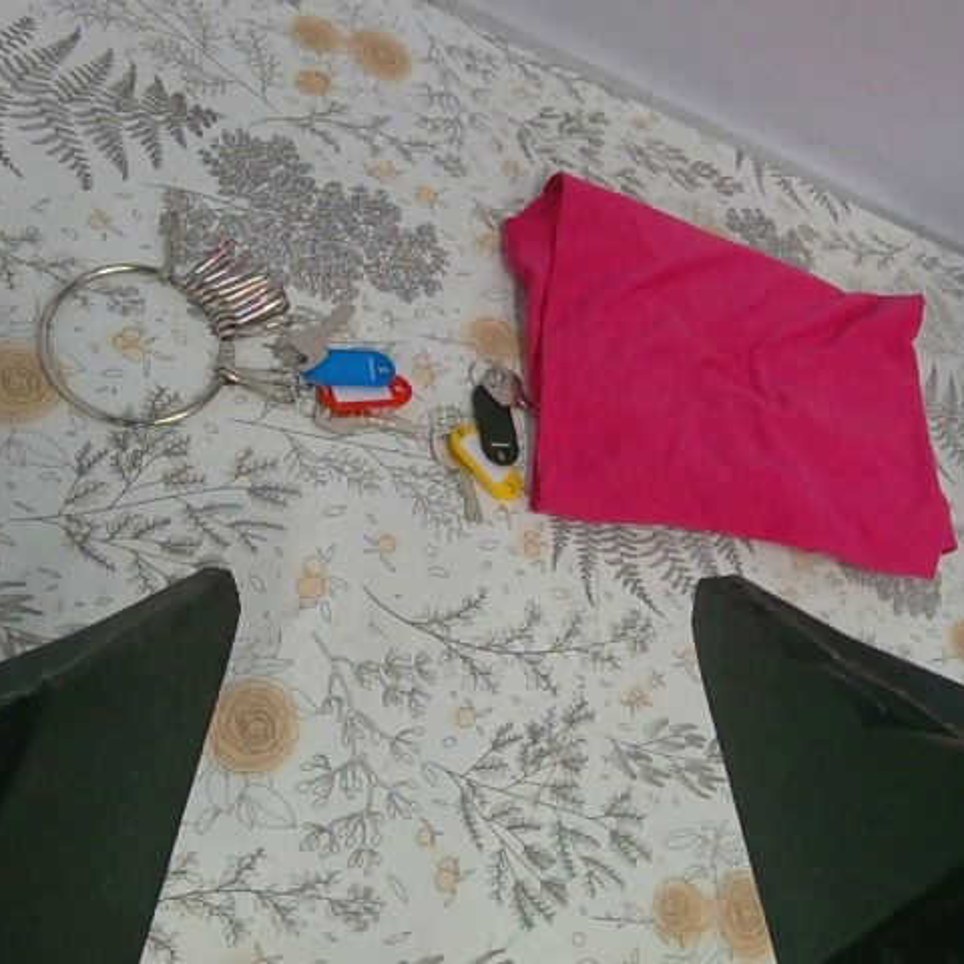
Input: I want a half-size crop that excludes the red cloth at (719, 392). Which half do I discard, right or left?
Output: right
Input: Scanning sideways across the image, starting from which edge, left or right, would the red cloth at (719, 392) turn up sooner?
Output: right
